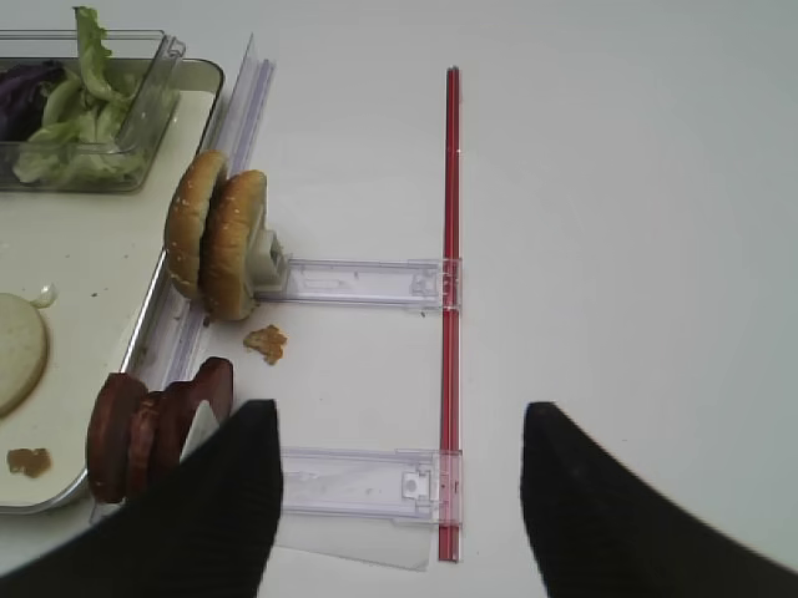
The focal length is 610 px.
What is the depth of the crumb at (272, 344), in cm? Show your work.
Real span ≈ 2.3 cm
Endpoints: (254, 331), (282, 352)
Span in pixels = √((282 − 254)² + (352 − 331)²) = 35 px
Depth = focal length × real span ÷ span in pixels = 610 × 2.3 ÷ 35 = 40.1 cm
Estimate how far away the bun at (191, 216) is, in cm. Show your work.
Real span ≈ 7.9 cm
Endpoints: (176, 288), (206, 150)
Span in pixels = √((206 − 176)² + (288 − 150)²) = 141 px
Depth = focal length × real span ÷ span in pixels = 610 × 7.9 ÷ 141 = 34.2 cm
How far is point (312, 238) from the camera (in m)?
0.42
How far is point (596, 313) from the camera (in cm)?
38.6
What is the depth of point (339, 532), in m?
0.31
